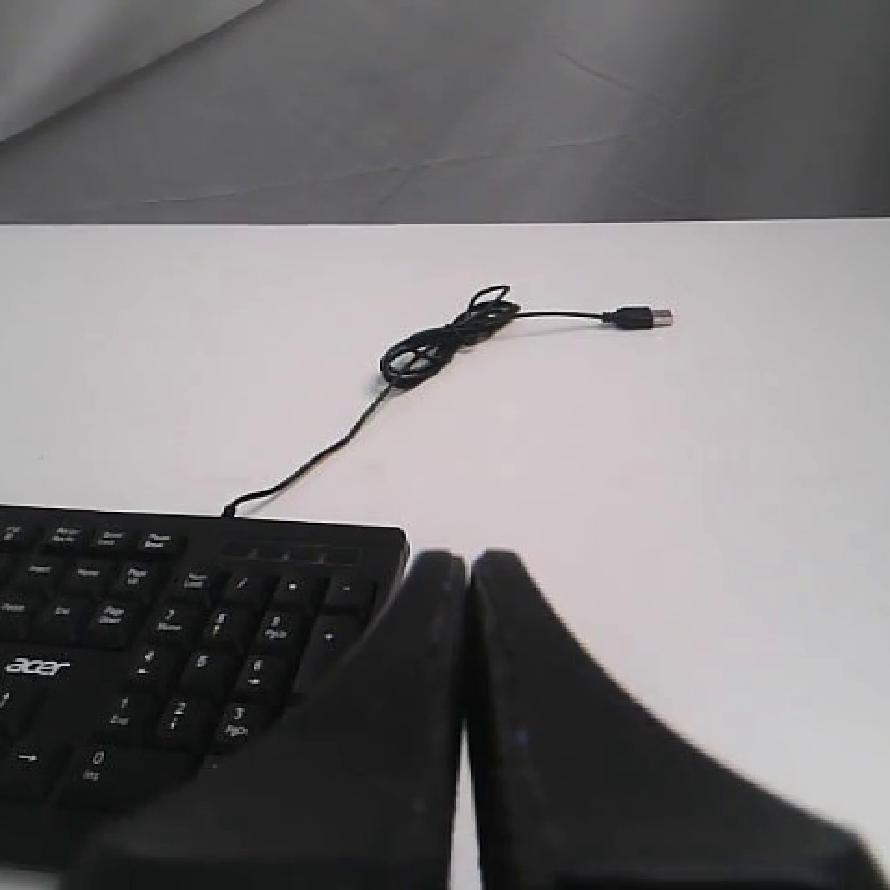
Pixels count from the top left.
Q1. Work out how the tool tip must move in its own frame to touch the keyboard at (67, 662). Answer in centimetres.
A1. Shift 12.7 centimeters left, 11.0 centimeters down and 15.4 centimeters forward.

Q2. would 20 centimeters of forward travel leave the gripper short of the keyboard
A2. no

